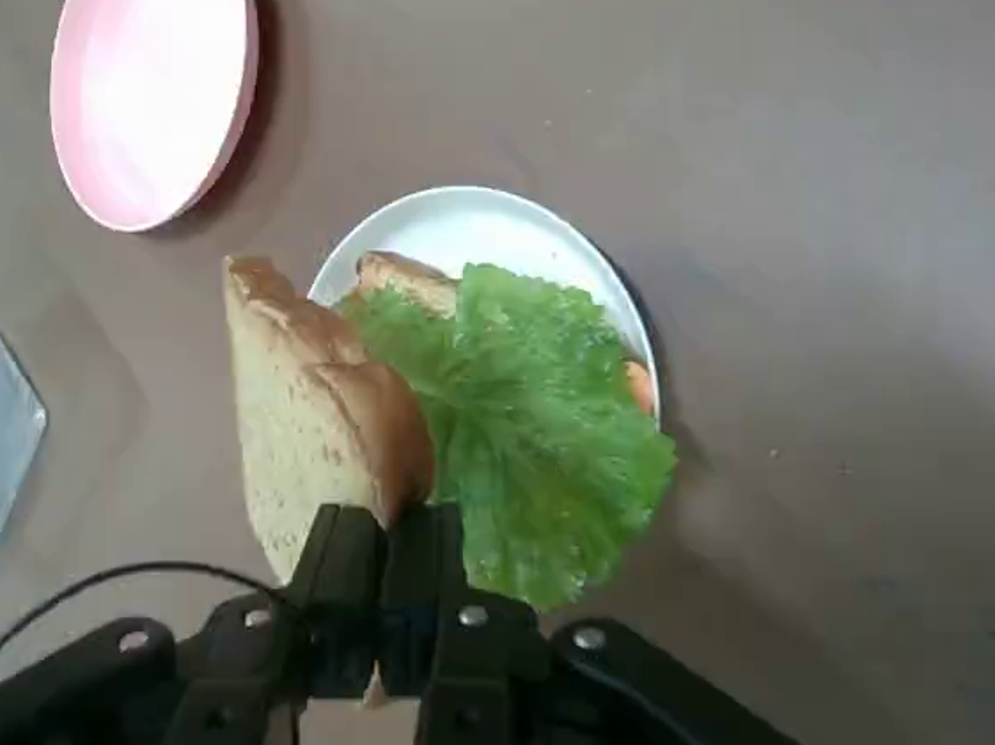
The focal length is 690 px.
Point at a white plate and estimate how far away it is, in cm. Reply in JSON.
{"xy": [449, 226], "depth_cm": 30.8}
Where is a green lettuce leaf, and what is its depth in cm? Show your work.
Pixel: (552, 460)
Endpoints: (461, 282), (603, 578)
Size in pixels = √((603 − 461)² + (578 − 282)²) = 328 px
Real size ≈ 11.9 cm
Distance = focal length × real size ÷ size in pixels = 690 × 11.9 ÷ 328 = 25.0 cm
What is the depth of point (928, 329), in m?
0.219
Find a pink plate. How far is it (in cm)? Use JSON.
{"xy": [156, 31], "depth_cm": 43.7}
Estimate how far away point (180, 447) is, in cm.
43.5
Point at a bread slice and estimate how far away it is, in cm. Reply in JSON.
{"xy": [330, 424], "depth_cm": 15.1}
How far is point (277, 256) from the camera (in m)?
0.384
